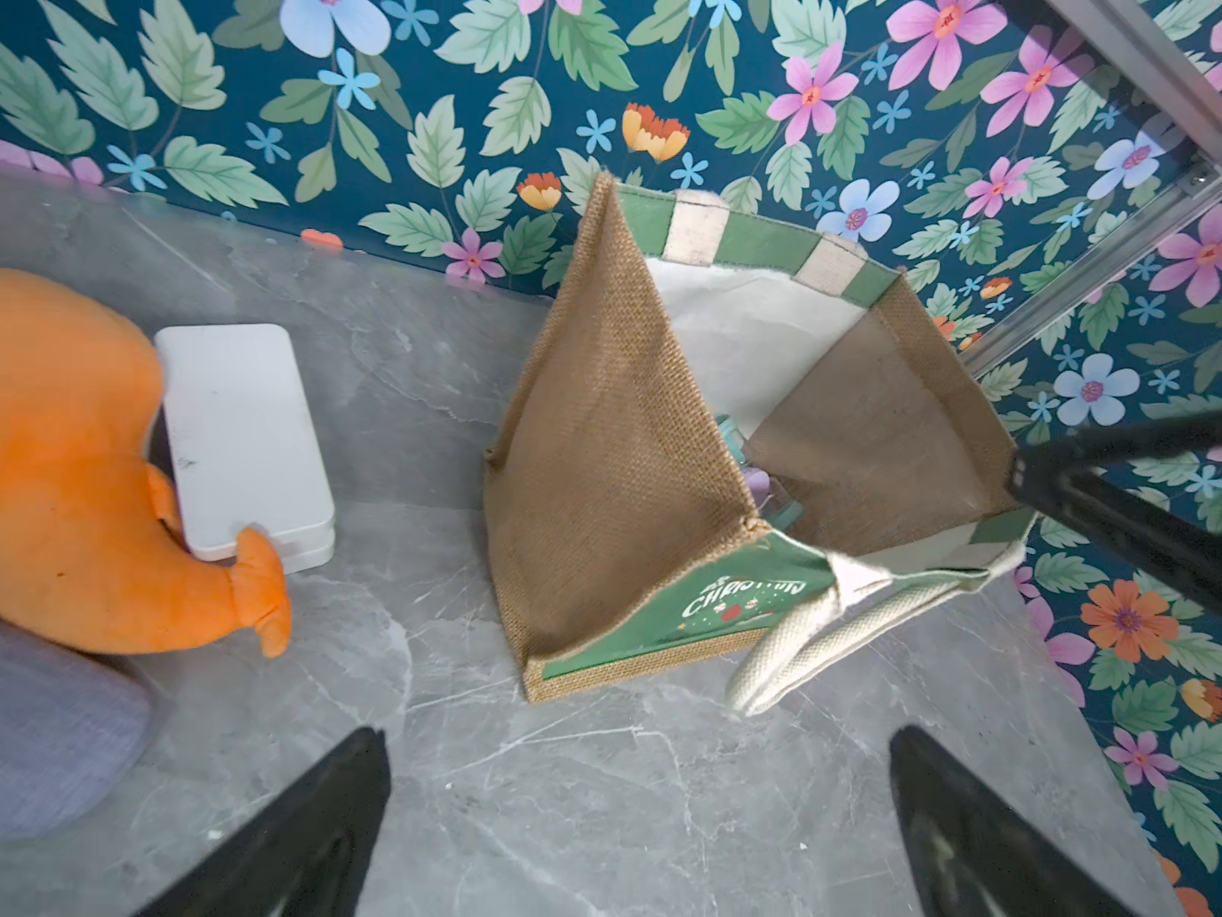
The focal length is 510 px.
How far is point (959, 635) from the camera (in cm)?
57.2
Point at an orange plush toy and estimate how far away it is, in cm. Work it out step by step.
Pixel: (57, 552)
Endpoints: (114, 313), (114, 652)
Apparent size = 652 - 313 = 339 px
Actual size ≈ 16.1 cm
Distance from the camera = focal length × actual size / apparent size = 510 × 16.1 / 339 = 24.2 cm
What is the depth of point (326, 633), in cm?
30.8
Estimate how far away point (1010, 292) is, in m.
0.703
